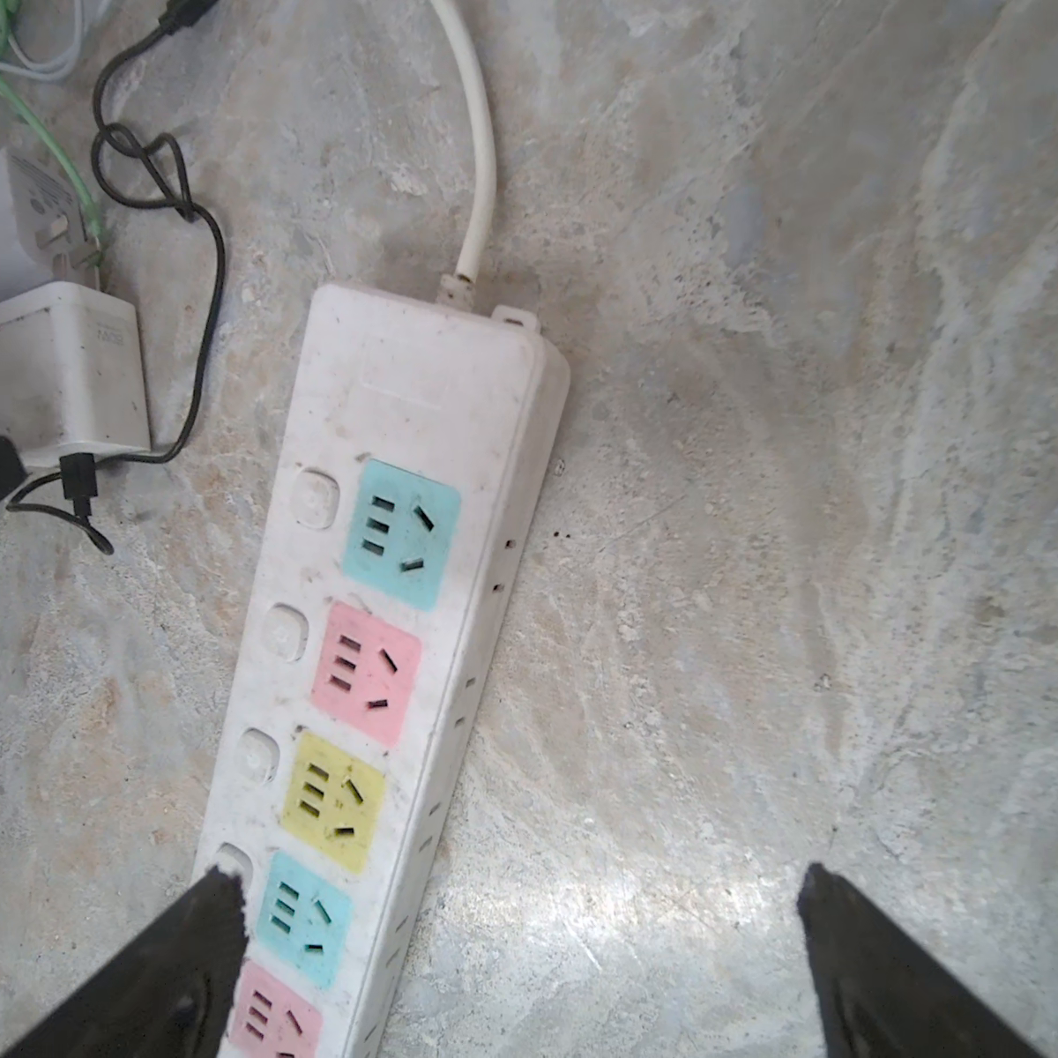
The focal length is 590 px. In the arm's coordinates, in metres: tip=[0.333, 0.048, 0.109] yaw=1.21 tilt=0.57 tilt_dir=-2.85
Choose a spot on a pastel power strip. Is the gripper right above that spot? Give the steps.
Pastel power strip: pixel (427, 406)
Spot straight below the gripper: (638, 727)
Gap right in the image: about -0.055 m
Gap up in the image: about 0.090 m
Image right, in the arm's axes = (cos(yaw), sin(yaw)) = (cos(1.21), sin(1.21)) = (0.353, 0.936)
Image up, in the arm's axes = (-sin(yaw), cos(yaw)) = (-0.936, 0.353)
Move = gap right * image right + gap up * image up = -0.055 * (0.353, 0.936) + 0.090 * (-0.936, 0.353) = (-0.104, -0.020) m
Goal = tip + move = (0.333, 0.048) + (-0.104, -0.020) = (0.229, 0.028) m
Distance to move = sqrt((-0.104)^2 + (-0.020)^2) = 0.106 m
Lined up (within 0.02 m)? 0.106 >= 0.02, so no
